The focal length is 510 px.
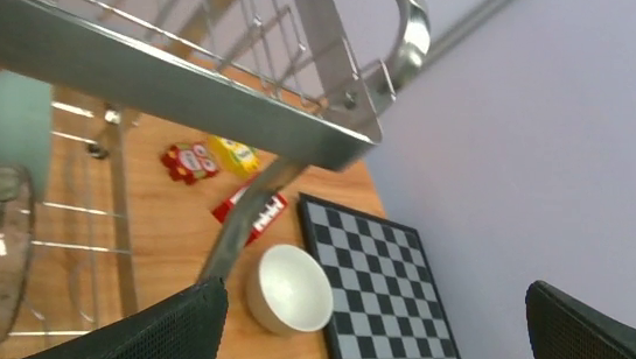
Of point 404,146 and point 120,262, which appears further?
point 404,146

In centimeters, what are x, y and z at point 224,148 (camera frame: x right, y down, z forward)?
(-12.9, -4.2, 73.7)

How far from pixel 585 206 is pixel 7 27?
0.812 m

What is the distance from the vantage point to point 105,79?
0.191 metres

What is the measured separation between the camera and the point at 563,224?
0.797 meters

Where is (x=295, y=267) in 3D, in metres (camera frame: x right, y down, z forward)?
(-0.028, 0.116, 0.665)

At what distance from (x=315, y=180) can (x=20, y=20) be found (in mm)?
718

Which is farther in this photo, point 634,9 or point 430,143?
point 430,143

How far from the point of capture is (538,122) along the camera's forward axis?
84.8 centimetres

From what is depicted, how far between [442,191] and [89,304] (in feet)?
2.159

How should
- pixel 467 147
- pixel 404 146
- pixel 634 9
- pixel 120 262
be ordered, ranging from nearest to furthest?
pixel 120 262 < pixel 634 9 < pixel 467 147 < pixel 404 146

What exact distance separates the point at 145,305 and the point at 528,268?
61.5 cm

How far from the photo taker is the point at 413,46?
11.34 inches

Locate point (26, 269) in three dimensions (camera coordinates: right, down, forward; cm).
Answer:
(-18.2, 5.8, 33.3)

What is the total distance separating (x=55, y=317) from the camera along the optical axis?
479 mm

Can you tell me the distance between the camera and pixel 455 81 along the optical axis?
3.176 feet

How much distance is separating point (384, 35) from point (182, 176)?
0.471 m

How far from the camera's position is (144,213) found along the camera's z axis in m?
0.608

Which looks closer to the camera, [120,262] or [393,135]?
[120,262]

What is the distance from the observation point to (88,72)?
187 millimetres

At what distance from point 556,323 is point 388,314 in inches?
27.16

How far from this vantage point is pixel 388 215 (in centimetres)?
104.1

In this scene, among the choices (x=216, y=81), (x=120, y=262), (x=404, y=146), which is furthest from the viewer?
(x=404, y=146)
